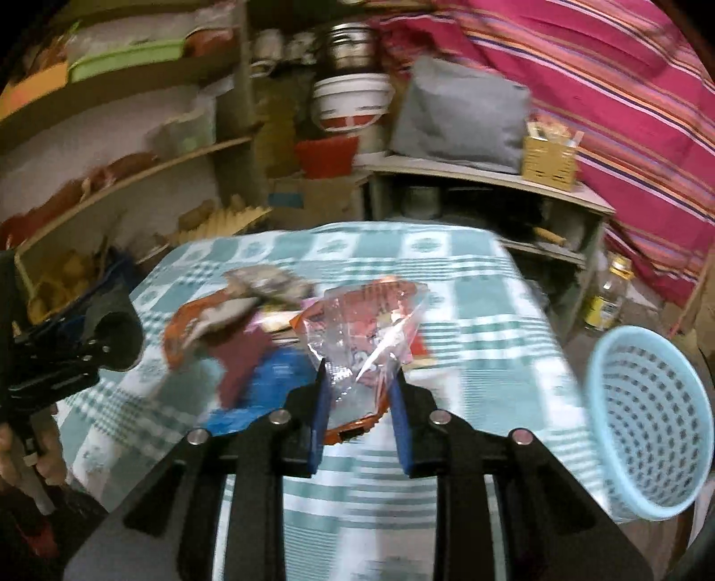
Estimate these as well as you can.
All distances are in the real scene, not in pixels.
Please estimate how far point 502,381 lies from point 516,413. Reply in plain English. Roughly 37 millimetres.
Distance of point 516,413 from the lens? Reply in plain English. I'd estimate 193 millimetres.
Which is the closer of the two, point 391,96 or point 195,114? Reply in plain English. The nearer one is point 195,114.
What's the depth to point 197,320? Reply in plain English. Roughly 292 millimetres.
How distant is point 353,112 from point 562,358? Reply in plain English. Looks like 978 millimetres.
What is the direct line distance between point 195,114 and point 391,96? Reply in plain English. Looks like 718 millimetres.
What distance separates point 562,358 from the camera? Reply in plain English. 228 millimetres from the camera.
